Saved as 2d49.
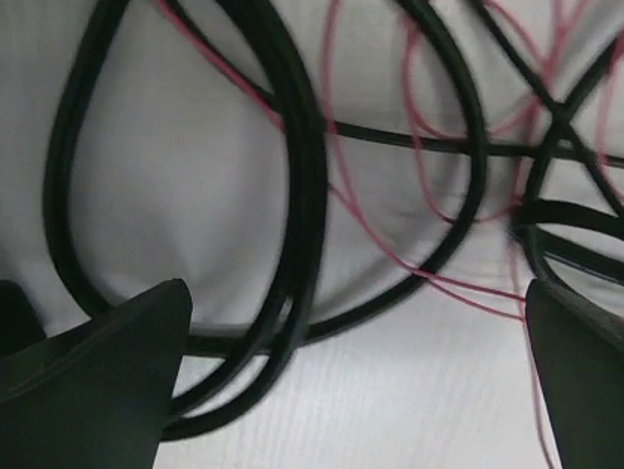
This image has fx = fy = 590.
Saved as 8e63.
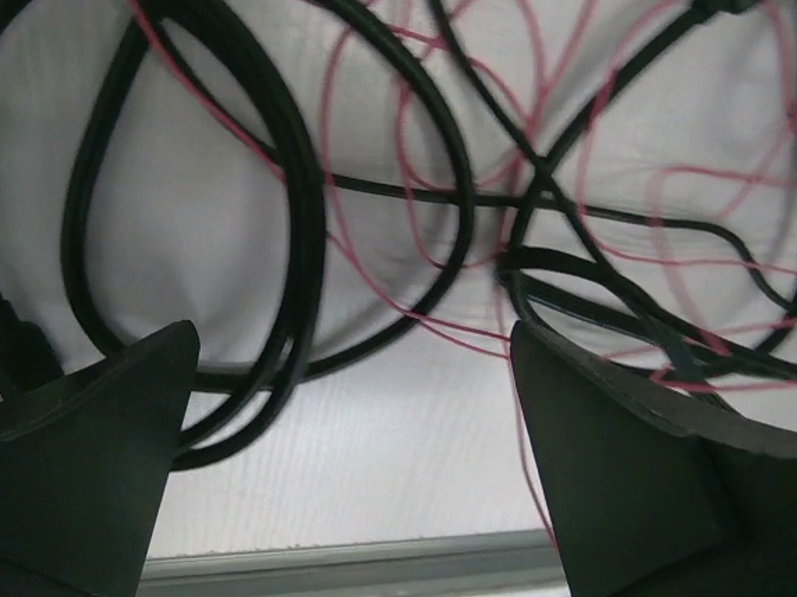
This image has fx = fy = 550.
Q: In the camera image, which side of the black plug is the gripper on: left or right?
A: right
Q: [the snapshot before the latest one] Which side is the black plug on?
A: left
